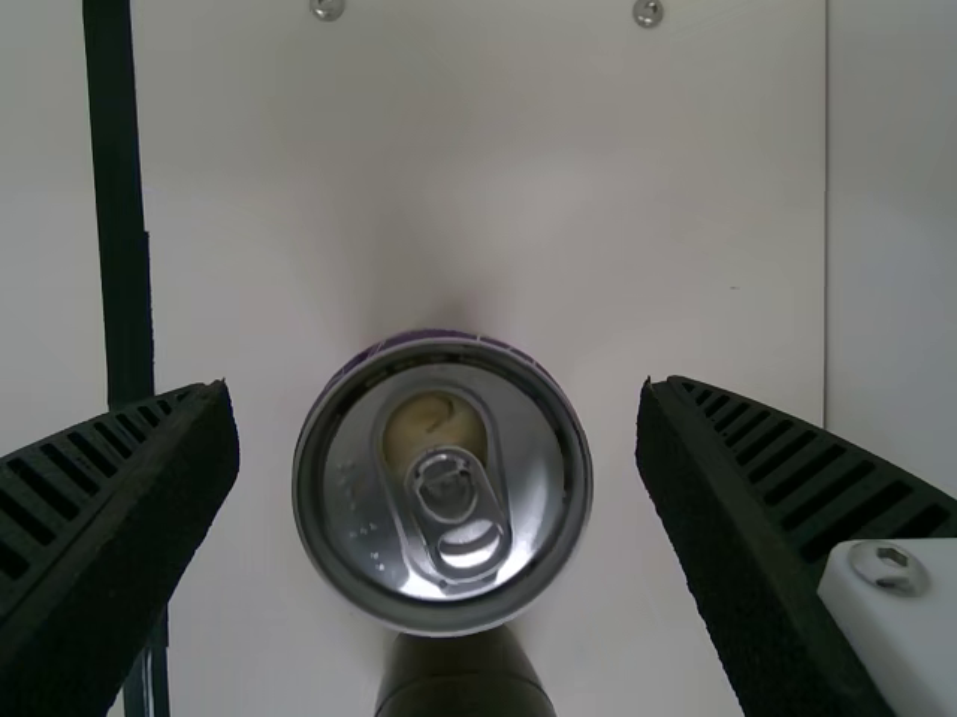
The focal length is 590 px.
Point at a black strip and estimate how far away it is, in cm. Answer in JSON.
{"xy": [108, 33], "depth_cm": 23.7}
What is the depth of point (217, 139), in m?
0.242
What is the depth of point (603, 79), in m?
0.256
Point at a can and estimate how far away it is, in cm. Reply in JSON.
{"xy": [443, 486], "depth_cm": 10.6}
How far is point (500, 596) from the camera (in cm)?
10.9
